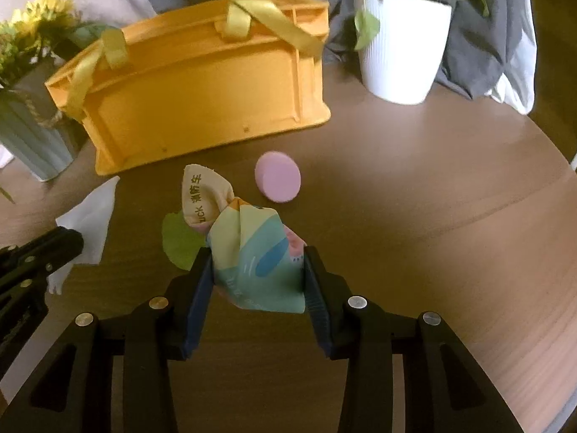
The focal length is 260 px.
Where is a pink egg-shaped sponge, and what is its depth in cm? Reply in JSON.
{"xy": [277, 173], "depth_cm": 20.9}
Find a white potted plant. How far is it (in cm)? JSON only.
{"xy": [403, 10], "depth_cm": 20.6}
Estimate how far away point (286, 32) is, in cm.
19.0
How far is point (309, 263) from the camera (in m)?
0.10
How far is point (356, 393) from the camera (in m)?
0.04
